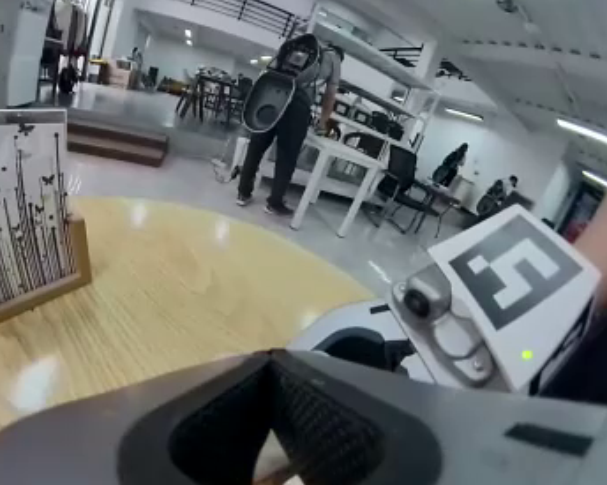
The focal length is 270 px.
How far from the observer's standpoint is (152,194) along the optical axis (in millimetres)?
1842

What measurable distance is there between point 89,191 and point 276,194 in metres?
1.50

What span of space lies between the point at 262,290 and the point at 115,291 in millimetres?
151

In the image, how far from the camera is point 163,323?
199mm

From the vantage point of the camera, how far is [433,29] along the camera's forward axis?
2.99 metres

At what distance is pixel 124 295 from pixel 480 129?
6.85 m

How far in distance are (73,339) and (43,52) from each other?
449.4cm

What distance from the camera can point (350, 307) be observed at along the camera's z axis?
0.19 meters

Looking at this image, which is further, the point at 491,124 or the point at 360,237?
the point at 491,124

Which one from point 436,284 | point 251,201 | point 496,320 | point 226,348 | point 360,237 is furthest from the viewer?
point 360,237

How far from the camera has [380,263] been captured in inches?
94.30

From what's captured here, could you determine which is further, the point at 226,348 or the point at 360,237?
the point at 360,237

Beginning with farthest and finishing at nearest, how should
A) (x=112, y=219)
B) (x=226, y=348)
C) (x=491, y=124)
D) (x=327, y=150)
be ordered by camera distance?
(x=491, y=124)
(x=327, y=150)
(x=112, y=219)
(x=226, y=348)

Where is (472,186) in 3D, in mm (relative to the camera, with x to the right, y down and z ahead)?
(3691, -1166, 5380)

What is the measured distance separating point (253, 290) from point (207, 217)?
14.8 centimetres

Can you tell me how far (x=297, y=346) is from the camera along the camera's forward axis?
7.35 inches

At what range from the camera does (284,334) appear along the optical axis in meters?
0.25

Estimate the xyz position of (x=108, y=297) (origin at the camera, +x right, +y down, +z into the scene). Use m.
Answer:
(-0.164, 0.050, 0.190)

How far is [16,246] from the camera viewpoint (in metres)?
0.12

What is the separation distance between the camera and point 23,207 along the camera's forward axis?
12.1cm

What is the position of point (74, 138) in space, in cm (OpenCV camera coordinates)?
(-219.7, -100.3, 190.7)

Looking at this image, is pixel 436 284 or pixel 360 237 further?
pixel 360 237

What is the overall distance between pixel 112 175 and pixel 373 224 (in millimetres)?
2861
